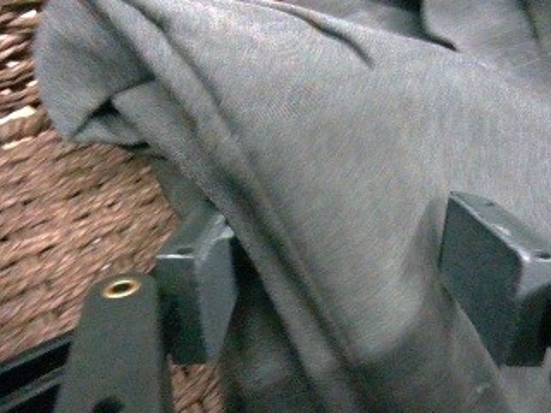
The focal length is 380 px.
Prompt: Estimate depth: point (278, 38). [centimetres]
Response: 10.0

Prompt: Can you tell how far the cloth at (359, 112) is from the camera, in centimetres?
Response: 10.0

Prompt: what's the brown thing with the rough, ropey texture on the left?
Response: a woven, wicker-like surface

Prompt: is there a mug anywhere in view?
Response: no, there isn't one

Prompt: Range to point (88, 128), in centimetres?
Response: 11.2

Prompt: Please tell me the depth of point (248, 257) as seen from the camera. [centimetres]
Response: 9.4

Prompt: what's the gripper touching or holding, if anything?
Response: its jaws are open around some grey fabric and seem to be up against it.

